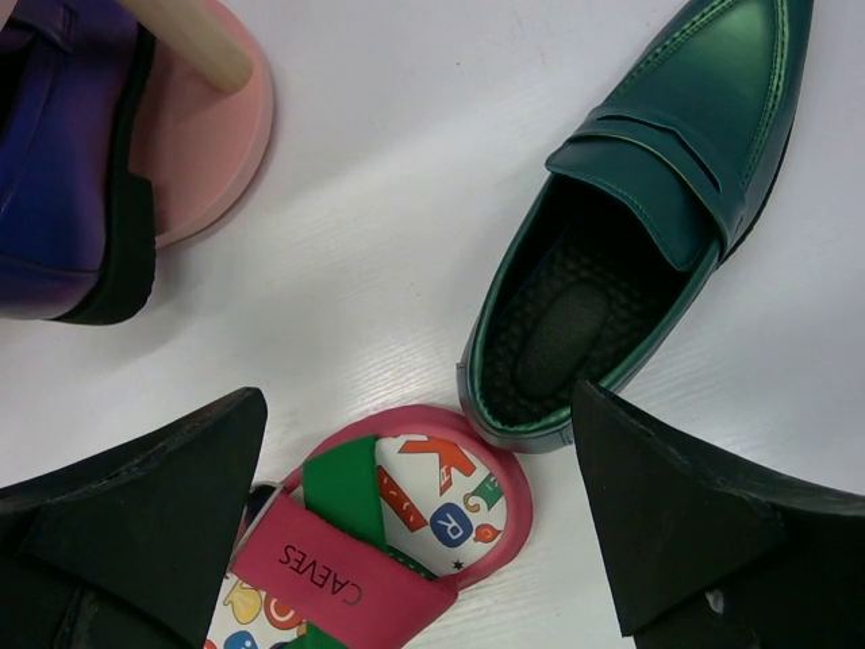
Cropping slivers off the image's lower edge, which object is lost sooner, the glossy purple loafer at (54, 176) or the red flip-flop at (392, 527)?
The red flip-flop.
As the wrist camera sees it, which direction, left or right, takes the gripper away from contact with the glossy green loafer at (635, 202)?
Left.
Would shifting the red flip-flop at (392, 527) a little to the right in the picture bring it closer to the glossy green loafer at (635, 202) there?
Yes.
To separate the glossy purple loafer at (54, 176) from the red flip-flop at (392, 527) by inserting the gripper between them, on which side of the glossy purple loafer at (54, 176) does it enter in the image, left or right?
Right.
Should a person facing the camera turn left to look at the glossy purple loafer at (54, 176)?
No.
